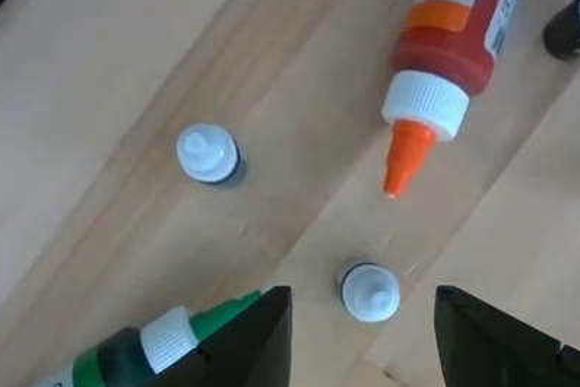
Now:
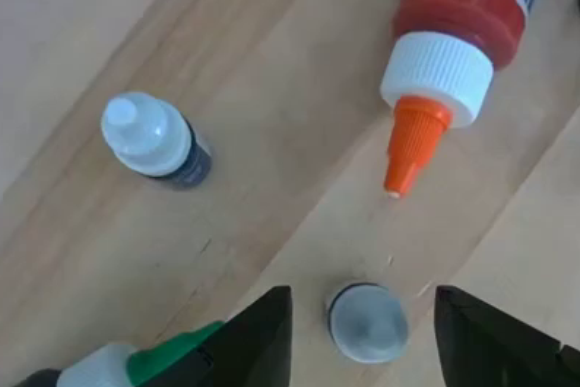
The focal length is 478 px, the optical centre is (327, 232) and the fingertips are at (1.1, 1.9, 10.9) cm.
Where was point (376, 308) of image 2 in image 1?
[377, 282]
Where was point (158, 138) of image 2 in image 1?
[217, 159]
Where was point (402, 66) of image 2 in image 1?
[397, 96]
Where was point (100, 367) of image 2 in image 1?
[173, 325]
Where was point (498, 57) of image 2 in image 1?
[473, 89]
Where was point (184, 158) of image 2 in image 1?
[232, 169]
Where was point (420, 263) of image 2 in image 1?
[411, 245]
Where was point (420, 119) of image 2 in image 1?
[411, 137]
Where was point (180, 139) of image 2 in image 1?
[231, 157]
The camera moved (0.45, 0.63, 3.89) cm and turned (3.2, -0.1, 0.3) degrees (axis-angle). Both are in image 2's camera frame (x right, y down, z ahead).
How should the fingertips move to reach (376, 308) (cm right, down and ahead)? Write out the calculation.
Match in image 1: (377, 282)
Lens distortion: small
Without the rotation = (377, 282) rotated by (-3.2, 0.1, -0.3) degrees = (379, 309)
Disparity in x = 379 - 376 = 3 px, too small to triangulate
Depth by eye ≈ 11.0 cm
Right of the camera = (x - centre x) * depth / focal length = (376 - 327) * 11.0 / 478 = 1.1 cm
Down from the camera = (y - centre y) * depth / focal length = (308 - 232) * 11.0 / 478 = 1.7 cm
From the fingertips = (right, down, depth) - fingertips = (1.1, 1.7, 11.0) - (1.1, 1.9, 10.9) = (0.0, -0.2, 0.1) cm
Between the fingers? yes
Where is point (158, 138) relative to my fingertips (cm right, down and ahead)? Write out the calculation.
Match in image 1: (217, 159)
Lens distortion: small
Without the rotation = (217, 159) rotated by (-3.2, 0.1, -0.3) degrees = (218, 187)
Disparity in x = 218 - 158 = 60 px
Pixels from centre = 218 - 327 = -109 px
Depth = (focal length * move right - pixels from centre * move ahead) / disparity = (478 * 0.45 - (-109) * 3.89) / 60 = (215.1 - (-424.01)) / 60 = 639.11 / 60 = 10.7 cm
Right of the camera = (x - centre x) * depth / focal length = (158 - 327) * 10.7 / 478 = -3.8 cm
Down from the camera = (y - centre y) * depth / focal length = (138 - 232) * 10.7 / 478 = -2.1 cm
From the fingertips = (right, down, depth) - fingertips = (-3.8, -2.1, 10.7) - (1.1, 1.9, 10.9) = (-4.9, -4.0, -0.2) cm
Between the fingers? no
